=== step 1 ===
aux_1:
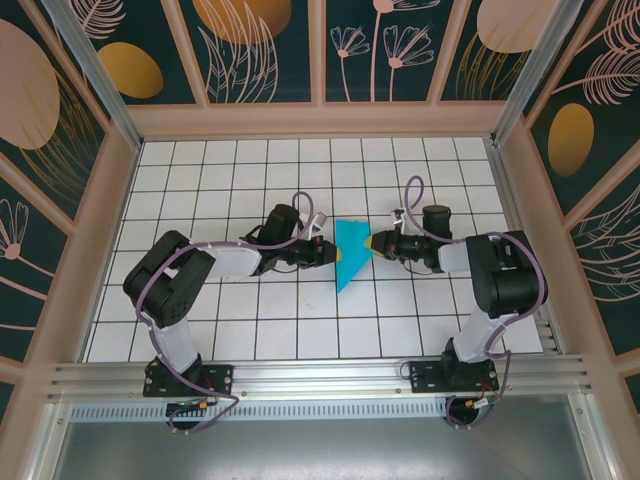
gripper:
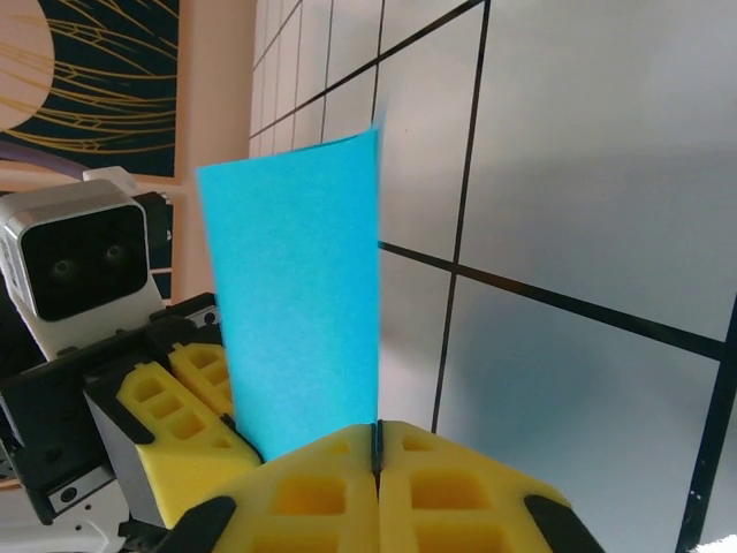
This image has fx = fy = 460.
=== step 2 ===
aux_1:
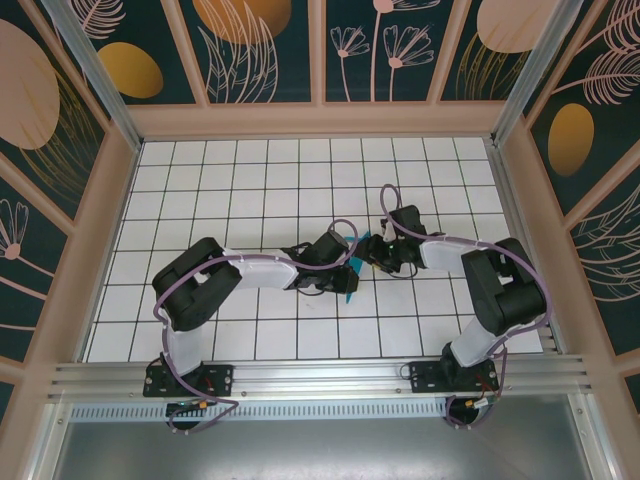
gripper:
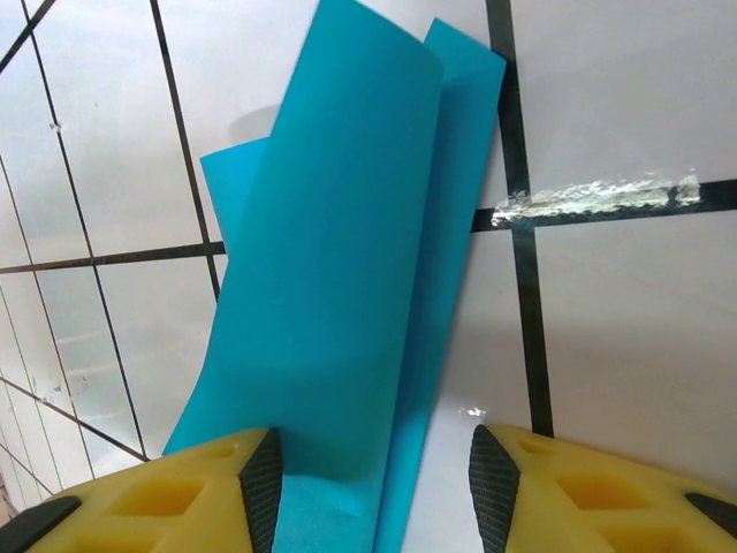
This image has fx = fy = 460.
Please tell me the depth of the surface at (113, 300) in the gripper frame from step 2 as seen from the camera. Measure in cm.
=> 20
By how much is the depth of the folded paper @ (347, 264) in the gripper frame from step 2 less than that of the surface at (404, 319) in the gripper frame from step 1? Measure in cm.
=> 14
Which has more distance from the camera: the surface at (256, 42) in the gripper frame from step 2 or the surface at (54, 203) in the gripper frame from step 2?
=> surface at (54, 203) in the gripper frame from step 2
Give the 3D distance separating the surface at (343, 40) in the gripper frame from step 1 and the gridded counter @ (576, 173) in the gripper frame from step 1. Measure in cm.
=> 24
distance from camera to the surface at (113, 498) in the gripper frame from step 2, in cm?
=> 6
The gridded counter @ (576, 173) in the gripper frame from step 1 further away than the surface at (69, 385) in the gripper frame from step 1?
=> No.
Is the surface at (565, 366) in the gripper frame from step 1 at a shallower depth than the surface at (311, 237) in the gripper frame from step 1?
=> No.
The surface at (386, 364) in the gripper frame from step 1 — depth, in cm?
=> 23
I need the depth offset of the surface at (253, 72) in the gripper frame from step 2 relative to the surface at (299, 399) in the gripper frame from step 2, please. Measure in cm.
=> 2
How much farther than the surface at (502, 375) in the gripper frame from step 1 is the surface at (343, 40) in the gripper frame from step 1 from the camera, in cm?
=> 15
